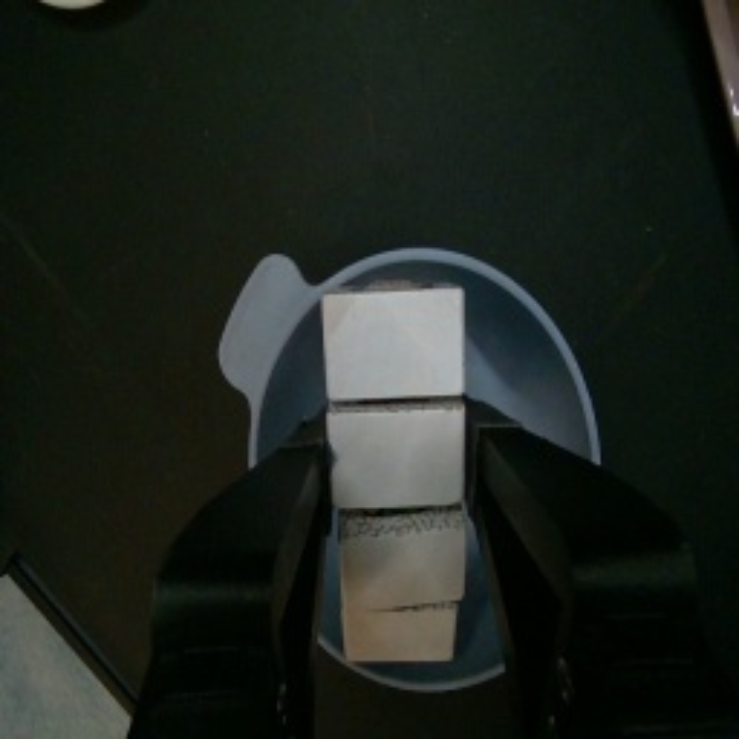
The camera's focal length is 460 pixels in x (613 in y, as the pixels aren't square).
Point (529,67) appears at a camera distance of 187 millimetres.
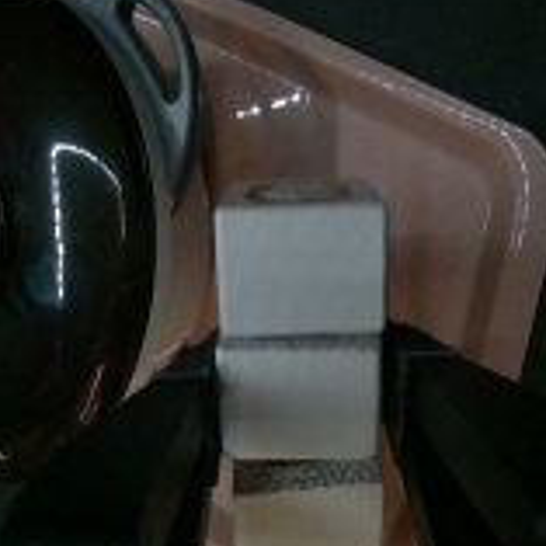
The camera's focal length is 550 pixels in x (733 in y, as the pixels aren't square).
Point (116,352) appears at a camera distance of 125 millimetres.
